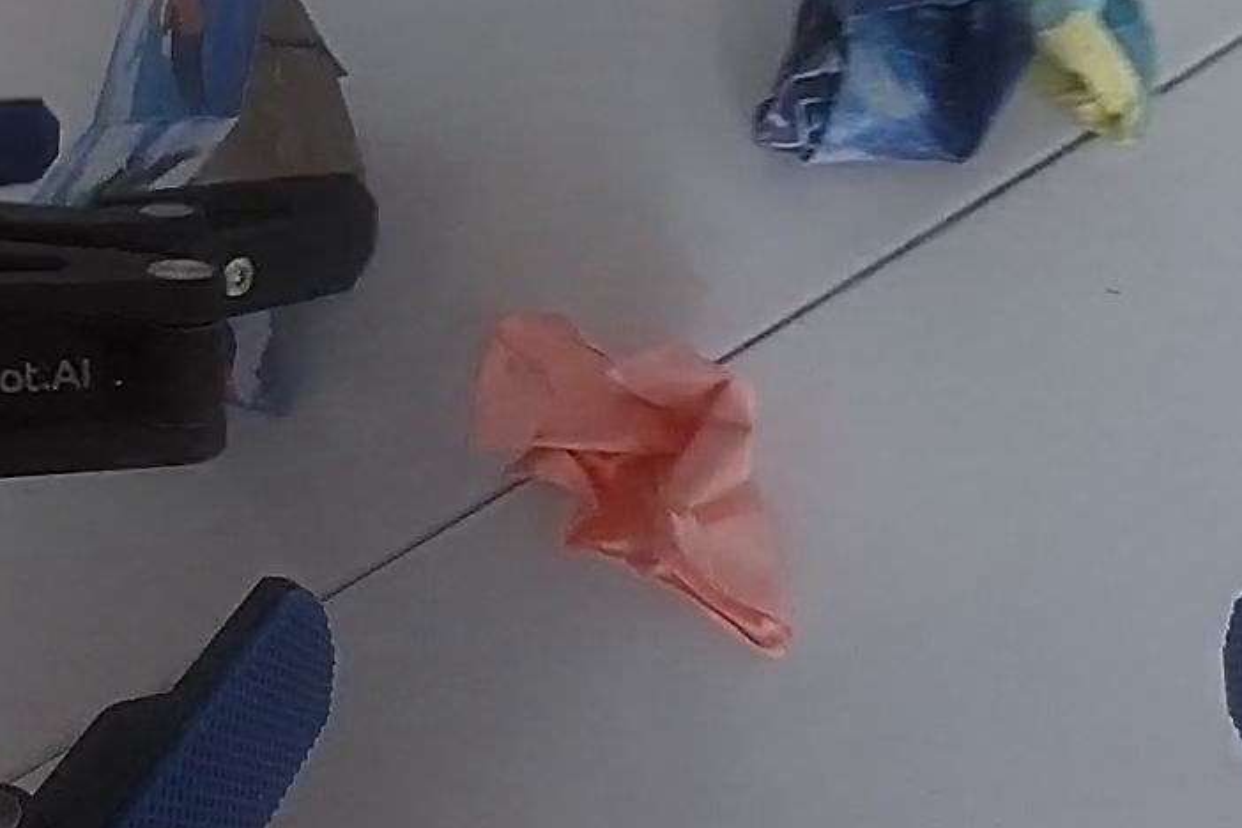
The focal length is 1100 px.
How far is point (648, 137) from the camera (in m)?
0.203
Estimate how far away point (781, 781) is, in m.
0.159
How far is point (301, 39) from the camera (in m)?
0.192
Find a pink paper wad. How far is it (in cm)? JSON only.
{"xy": [646, 464], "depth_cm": 16.2}
